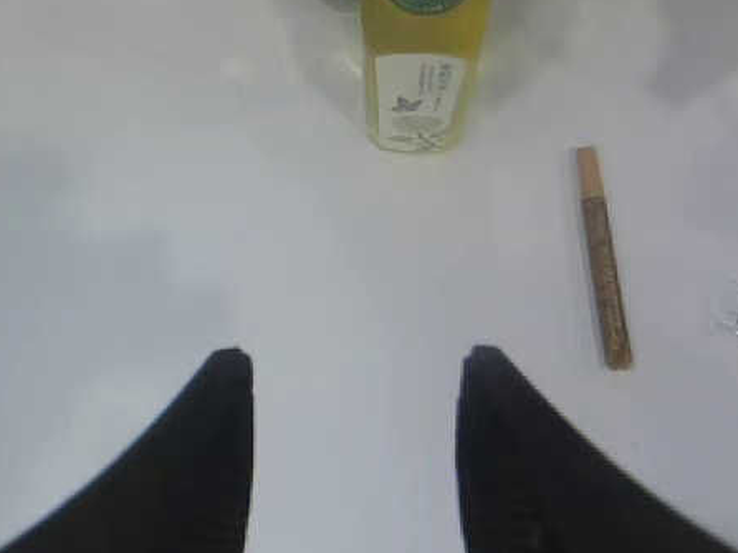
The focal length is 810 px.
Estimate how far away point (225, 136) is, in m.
0.508
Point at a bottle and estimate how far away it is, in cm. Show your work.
Position in the image: (426, 5)
Edges: (363, 1), (488, 1)
Apparent span = 488 - 363 = 125 px
True span ~ 5.8 cm
Depth = focal length * true span / apparent span = 810 * 5.8 / 125 = 37.6 cm
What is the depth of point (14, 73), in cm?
53.0
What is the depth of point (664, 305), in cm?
45.9
